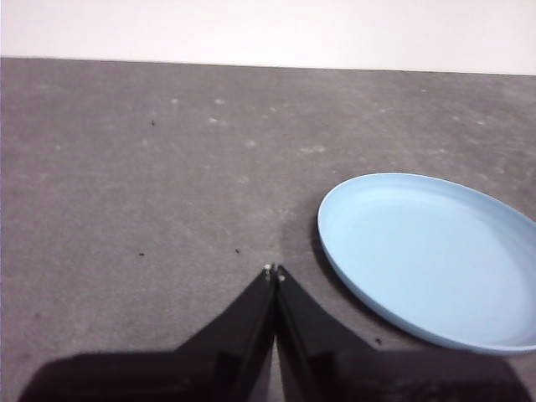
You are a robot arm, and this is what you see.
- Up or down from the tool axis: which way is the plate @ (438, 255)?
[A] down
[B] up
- A
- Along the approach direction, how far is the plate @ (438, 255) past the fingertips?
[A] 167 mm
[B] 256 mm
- A
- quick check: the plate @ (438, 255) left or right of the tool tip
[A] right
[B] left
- A
